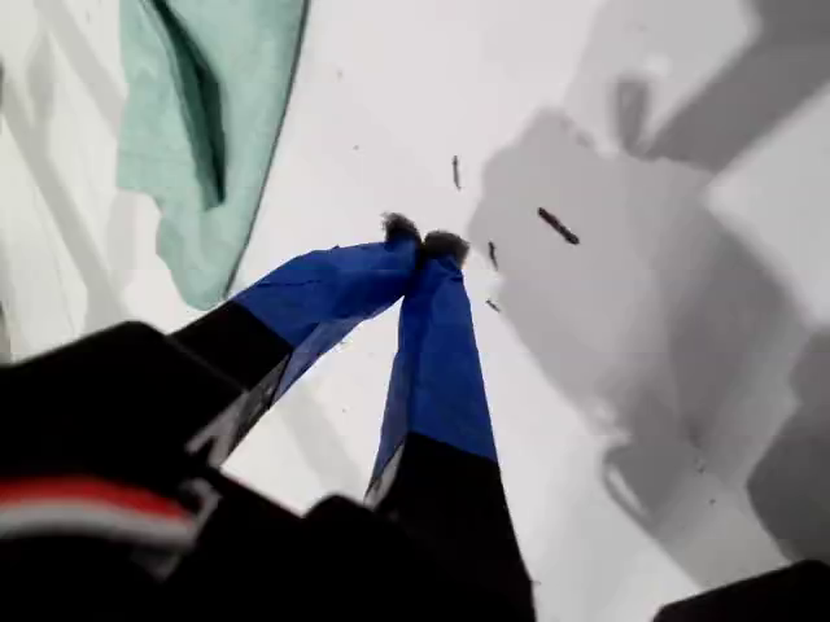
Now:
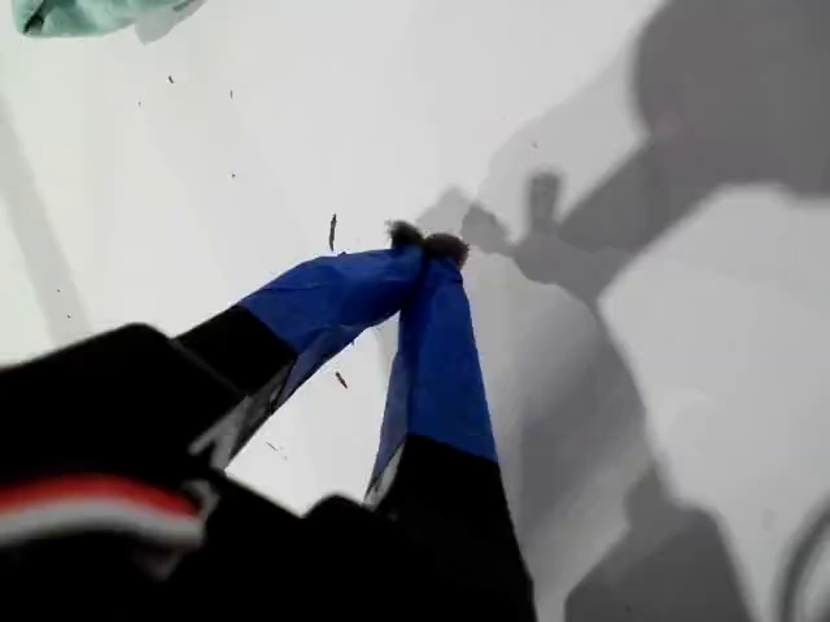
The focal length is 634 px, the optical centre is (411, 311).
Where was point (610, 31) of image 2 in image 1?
out of view
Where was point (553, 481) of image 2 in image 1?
[745, 340]
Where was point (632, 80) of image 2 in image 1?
out of view
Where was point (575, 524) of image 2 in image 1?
[781, 381]
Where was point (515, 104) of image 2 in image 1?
out of view
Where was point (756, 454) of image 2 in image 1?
out of view
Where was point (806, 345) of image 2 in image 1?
out of view
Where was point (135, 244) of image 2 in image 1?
[286, 221]
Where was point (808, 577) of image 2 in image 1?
out of view
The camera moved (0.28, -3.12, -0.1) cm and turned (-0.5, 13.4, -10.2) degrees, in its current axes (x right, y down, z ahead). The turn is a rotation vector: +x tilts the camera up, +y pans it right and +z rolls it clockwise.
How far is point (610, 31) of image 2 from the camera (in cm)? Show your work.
In image 1: out of view, so can't triangulate
Estimated depth ≈ 15.4 cm
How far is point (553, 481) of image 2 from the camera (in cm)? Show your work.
In image 1: (745, 340)
Lens distortion: small
With the camera's turn undone = (745, 340) rotated by (0.5, -13.4, 10.2) degrees = (565, 373)
Shift in y = 373 - 481 = -108 px
Pixels from centre = 373 - 311 = 62 px
Depth = (focal length · move down - pixels from centre · move ahead) / shift = (634 · (-3.12) - 62 · (-0.1)) / (-108) = (-1978.08 - (-6.2)) / (-108) = -1971.88 / (-108) = 18.3 cm
